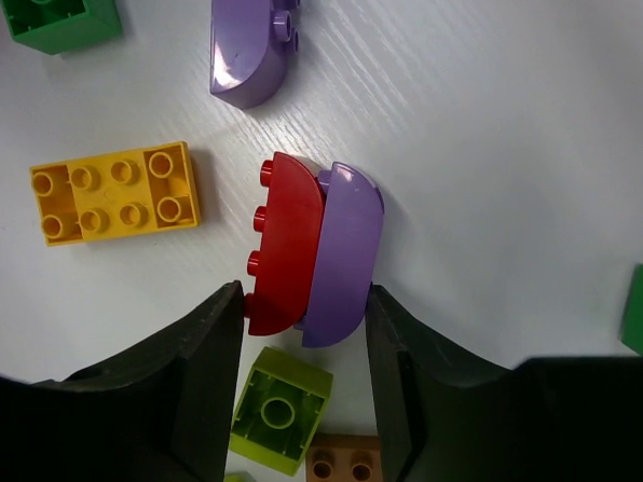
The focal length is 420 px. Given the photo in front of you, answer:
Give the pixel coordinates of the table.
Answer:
[494, 146]

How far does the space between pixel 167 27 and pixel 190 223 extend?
0.078m

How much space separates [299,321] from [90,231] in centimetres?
8.6

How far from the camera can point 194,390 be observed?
0.089 meters

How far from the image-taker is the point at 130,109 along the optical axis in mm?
172

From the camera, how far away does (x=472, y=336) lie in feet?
0.553

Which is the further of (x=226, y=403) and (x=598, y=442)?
(x=226, y=403)

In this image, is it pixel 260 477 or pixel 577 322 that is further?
pixel 260 477

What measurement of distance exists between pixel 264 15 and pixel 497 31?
0.084 m

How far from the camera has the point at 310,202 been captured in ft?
0.442

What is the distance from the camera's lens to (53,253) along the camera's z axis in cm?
18.5

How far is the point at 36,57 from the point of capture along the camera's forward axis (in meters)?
0.173

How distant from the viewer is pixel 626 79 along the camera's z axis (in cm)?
14.8

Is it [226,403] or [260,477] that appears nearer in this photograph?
[226,403]

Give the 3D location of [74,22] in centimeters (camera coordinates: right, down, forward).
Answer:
(-8.7, -7.7, 14.8)

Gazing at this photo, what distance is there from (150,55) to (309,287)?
113 mm

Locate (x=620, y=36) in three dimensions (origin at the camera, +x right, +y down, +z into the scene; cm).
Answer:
(10.5, -7.2, 14.7)

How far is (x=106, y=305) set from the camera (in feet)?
0.609
